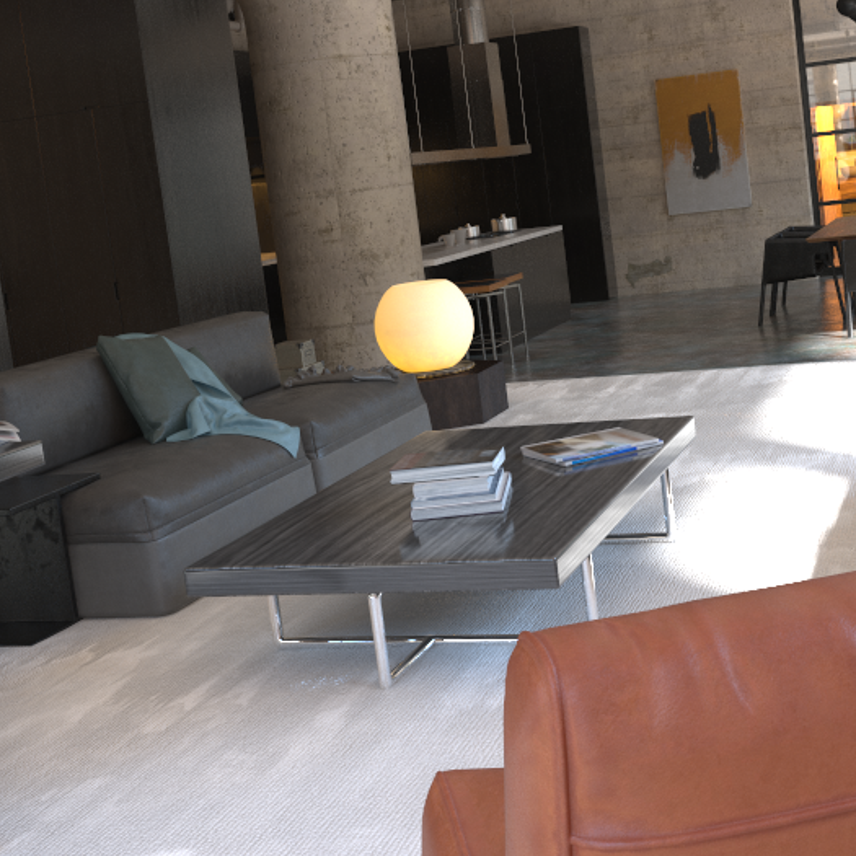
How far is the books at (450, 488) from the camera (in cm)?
366.4
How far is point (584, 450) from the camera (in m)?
4.105
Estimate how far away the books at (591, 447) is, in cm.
411.0
